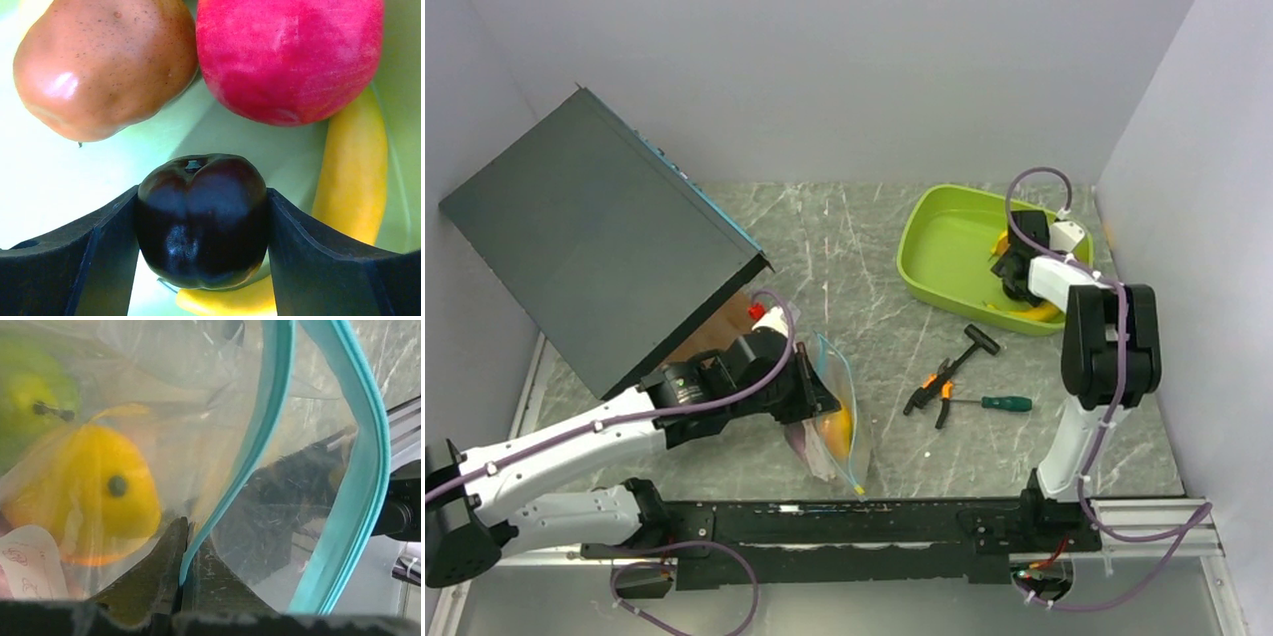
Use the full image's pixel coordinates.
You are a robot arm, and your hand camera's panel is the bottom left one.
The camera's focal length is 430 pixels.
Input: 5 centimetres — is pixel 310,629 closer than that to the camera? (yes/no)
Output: yes
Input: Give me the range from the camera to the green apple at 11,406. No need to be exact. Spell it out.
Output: twenty-five centimetres
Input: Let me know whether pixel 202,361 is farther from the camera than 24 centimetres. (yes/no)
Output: yes
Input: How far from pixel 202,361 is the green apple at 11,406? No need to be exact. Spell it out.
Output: fifteen centimetres
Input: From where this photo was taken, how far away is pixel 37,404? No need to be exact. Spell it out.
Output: twenty-six centimetres
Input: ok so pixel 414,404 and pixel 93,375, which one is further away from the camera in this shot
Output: pixel 414,404
